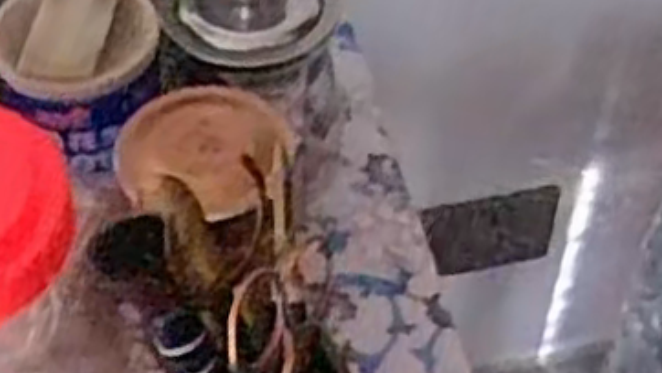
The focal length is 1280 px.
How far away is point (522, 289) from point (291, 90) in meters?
0.637

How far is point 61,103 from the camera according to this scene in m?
0.494

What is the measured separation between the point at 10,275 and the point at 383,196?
23.8cm

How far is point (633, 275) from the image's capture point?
3.627 feet

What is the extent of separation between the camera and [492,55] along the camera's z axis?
36.94 inches

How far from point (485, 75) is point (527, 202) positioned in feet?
0.345

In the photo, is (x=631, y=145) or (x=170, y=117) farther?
(x=631, y=145)

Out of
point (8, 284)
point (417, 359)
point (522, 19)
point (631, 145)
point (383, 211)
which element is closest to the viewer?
point (8, 284)

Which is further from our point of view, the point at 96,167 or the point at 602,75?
the point at 602,75

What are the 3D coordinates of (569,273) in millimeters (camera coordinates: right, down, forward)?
(206, 75, 1107)

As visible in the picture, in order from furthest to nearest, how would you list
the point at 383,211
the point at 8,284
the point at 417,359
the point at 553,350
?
1. the point at 553,350
2. the point at 383,211
3. the point at 417,359
4. the point at 8,284

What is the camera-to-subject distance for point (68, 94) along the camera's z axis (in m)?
0.479

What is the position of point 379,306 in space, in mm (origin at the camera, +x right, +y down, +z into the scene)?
(21, 53, 566)

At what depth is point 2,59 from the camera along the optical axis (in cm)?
49.5

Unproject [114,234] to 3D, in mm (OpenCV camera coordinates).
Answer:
(-71, 16, 414)

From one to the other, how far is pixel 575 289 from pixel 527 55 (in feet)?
0.878

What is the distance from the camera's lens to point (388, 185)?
2.025 ft

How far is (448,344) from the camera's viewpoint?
55.5 centimetres

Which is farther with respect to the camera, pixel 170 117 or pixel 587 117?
pixel 587 117

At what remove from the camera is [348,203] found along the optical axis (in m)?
0.605

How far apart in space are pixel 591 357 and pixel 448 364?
2.158 ft

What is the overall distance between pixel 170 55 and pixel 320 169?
0.123 metres

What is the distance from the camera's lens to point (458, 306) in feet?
3.748
